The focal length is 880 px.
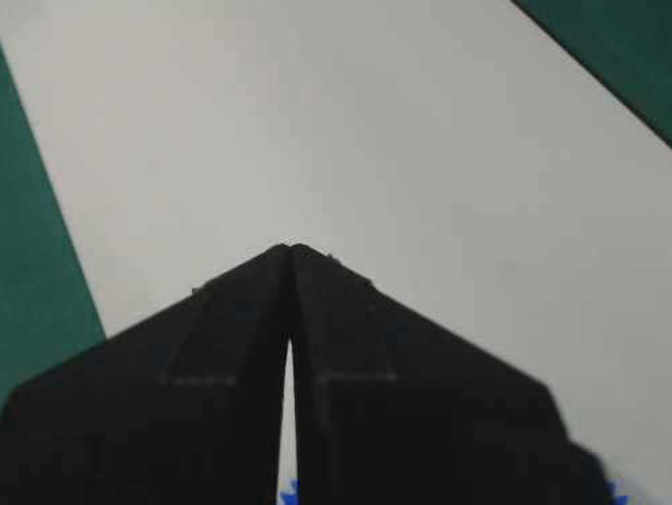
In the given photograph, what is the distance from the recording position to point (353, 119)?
37.0 centimetres

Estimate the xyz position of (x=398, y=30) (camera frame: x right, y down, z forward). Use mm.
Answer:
(28, -99, 393)

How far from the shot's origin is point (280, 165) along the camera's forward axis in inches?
14.49

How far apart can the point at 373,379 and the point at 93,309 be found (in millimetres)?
289

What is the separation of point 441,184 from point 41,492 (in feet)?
0.927

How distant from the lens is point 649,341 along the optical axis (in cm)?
28.5

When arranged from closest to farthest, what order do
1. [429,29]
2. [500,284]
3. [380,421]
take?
[380,421]
[500,284]
[429,29]

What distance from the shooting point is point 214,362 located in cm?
9.0

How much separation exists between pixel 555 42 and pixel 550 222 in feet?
0.293

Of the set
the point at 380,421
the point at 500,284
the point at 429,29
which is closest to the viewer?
the point at 380,421

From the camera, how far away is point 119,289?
35.6 centimetres

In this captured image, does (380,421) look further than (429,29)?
No

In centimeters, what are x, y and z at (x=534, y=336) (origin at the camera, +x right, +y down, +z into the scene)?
(6.6, 2.8, 29.6)

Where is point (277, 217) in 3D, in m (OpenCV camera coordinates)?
(-0.023, -0.014, 0.353)

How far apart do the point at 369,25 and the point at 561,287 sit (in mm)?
162

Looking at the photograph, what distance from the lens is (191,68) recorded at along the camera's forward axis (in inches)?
16.45

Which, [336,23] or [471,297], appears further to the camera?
[336,23]

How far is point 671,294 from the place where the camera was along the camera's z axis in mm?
291

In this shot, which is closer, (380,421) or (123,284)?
(380,421)

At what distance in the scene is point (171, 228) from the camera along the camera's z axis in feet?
1.202

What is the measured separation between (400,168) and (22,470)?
28.9cm

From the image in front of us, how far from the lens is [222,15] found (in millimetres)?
433

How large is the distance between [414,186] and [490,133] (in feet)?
0.120
